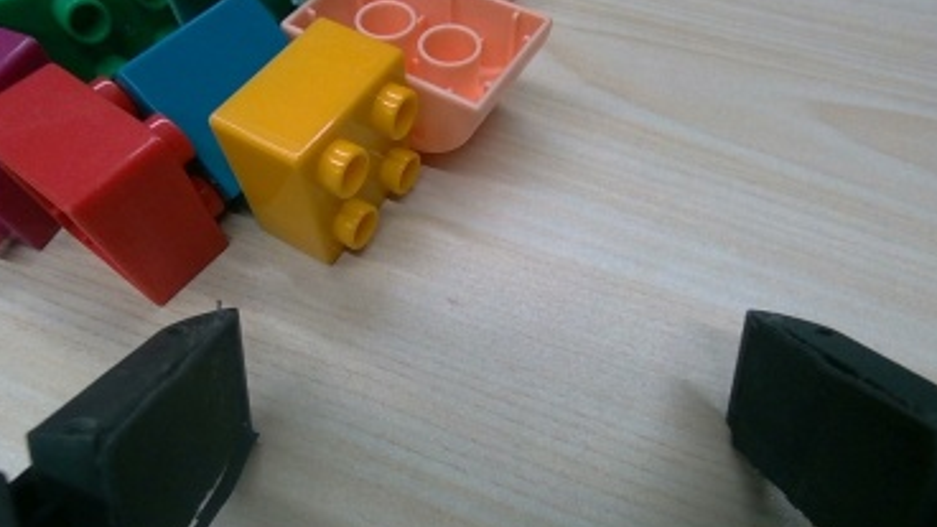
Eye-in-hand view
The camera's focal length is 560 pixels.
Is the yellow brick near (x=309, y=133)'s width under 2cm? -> No
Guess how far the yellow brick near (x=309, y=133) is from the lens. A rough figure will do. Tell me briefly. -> Roughly 9cm.
